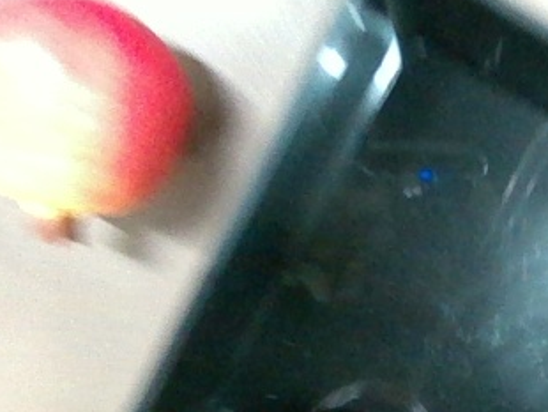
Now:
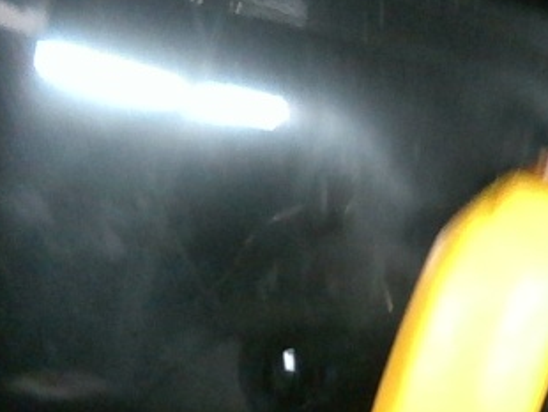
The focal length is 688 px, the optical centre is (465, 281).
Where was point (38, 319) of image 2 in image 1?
[448, 387]
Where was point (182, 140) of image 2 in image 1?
out of view
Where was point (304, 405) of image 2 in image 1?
out of view
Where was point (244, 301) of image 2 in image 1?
out of view
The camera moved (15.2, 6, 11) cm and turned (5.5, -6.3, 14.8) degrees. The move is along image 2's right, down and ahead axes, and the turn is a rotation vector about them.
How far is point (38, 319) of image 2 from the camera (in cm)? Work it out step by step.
Match in image 1: (448, 387)
Lens distortion: small
With the camera's turn undone = (448, 387) rotated by (-5.5, 6.3, -14.8) degrees = (560, 447)
Shift in x = 560 - 38 = 522 px
Pixels from centre = 560 - 465 = 95 px
Depth = (focal length * move right - pixels from centre * move ahead) / shift = (688 * 15.2 - 95 * 11) / 522 = (10457.6 - 1045) / 522 = 9412.6 / 522 = 18.0 cm
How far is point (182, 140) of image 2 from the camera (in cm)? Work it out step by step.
Match in image 1: out of view, so can't triangulate
Depth by eye ≈ 17.2 cm
